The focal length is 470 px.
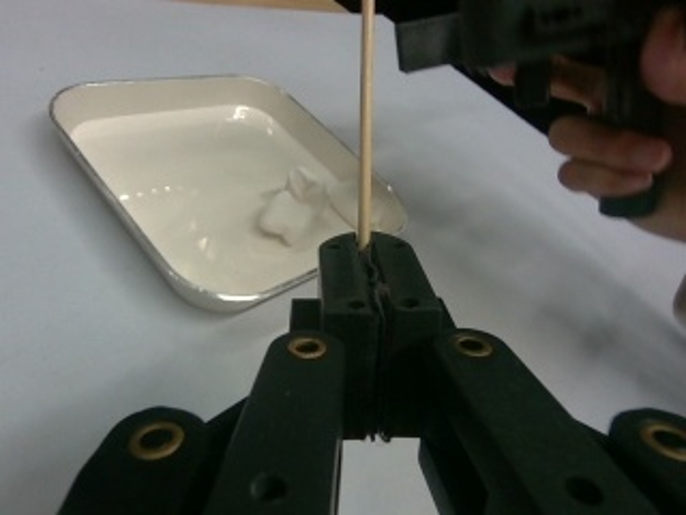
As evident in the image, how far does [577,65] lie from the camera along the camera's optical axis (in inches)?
9.46

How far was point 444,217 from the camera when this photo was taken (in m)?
0.321

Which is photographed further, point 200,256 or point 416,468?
point 200,256

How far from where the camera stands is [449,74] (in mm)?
540

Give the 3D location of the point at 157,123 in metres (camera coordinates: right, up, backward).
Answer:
(-0.105, 0.076, -0.258)

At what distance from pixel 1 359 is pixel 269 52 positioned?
0.320 meters

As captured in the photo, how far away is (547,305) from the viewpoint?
0.300m

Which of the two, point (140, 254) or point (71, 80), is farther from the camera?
point (71, 80)

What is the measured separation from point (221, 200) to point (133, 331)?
0.294 feet

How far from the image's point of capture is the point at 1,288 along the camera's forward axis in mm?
161

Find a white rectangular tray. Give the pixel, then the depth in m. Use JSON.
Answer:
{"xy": [129, 91], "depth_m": 0.246}

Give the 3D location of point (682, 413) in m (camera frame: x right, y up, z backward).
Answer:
(0.200, -0.092, -0.283)

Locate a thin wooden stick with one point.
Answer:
(363, 106)

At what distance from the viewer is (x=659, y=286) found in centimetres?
38.6

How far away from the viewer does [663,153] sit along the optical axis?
0.666 ft

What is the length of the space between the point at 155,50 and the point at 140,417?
32.1cm

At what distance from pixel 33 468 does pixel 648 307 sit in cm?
38.8

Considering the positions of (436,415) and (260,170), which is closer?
(436,415)

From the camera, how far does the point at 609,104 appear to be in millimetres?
207
